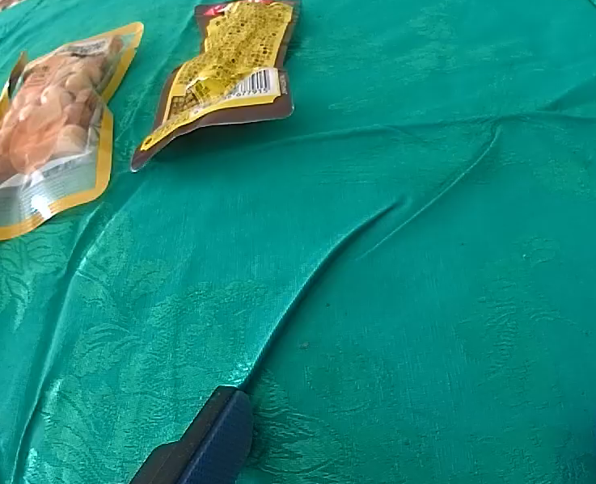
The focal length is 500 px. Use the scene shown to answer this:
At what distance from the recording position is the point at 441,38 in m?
0.217

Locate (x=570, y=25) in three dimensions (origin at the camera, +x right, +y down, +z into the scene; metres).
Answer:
(0.135, -0.116, 0.213)

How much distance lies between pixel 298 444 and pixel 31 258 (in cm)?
13.0

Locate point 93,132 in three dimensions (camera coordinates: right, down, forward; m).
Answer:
(-0.092, -0.047, 0.203)

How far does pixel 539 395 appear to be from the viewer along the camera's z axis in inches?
4.13

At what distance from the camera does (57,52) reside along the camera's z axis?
0.247 metres

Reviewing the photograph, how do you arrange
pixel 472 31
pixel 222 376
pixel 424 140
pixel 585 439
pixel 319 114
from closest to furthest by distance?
pixel 585 439
pixel 222 376
pixel 424 140
pixel 319 114
pixel 472 31

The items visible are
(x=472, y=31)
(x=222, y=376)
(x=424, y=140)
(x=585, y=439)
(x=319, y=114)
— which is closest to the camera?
(x=585, y=439)

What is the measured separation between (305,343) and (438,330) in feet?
0.115

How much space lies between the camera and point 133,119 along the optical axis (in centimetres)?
22.1

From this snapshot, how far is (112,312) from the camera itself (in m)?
0.150

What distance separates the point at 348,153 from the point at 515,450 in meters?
0.113

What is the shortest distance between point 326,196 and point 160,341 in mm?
69

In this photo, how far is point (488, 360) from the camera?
11.4 centimetres

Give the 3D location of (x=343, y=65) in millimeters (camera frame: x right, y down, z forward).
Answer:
(18, -80, 215)

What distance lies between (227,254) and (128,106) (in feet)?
0.400

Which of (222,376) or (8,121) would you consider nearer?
(222,376)

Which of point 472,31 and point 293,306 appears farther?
point 472,31

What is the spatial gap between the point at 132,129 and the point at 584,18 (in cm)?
23.6

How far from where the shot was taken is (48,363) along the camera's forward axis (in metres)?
0.143

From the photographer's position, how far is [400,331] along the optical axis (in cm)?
12.5

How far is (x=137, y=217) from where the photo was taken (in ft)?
0.575

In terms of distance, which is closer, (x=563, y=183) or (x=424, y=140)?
(x=563, y=183)
